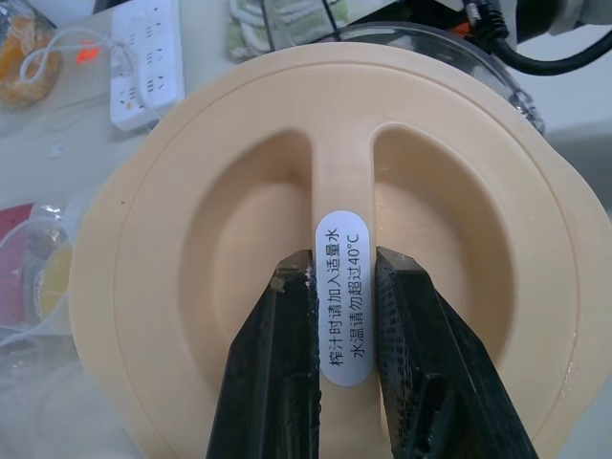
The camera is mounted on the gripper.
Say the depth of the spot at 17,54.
49.2 cm
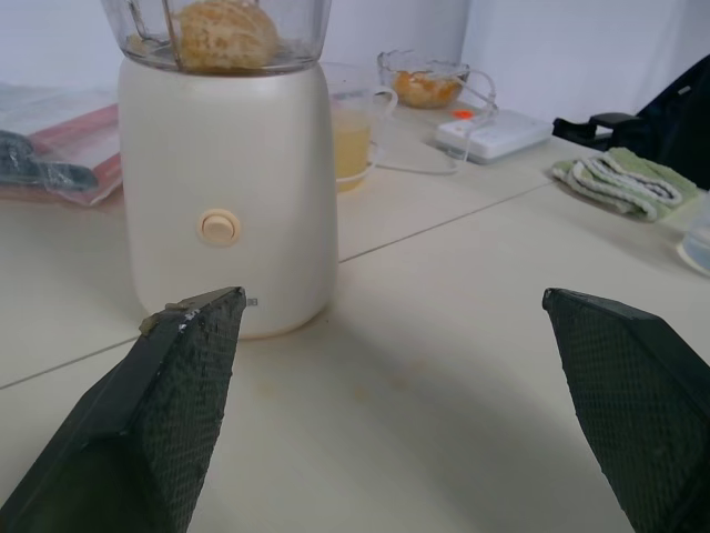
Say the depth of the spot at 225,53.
19.5 cm
